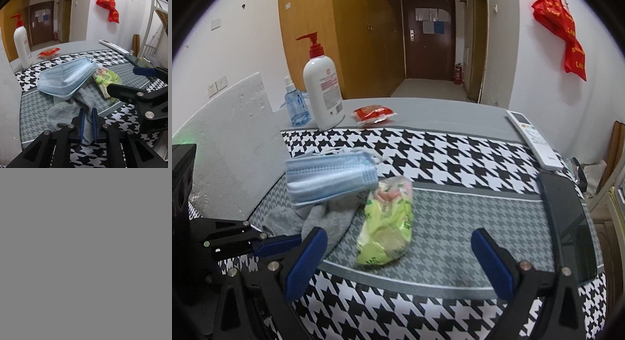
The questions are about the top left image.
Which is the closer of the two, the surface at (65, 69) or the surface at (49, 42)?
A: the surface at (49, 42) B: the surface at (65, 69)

B

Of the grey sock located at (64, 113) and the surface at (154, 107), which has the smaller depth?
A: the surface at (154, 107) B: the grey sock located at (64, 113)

A

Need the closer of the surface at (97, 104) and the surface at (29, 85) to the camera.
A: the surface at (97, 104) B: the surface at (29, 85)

A

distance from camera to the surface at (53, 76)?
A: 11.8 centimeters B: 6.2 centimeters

A

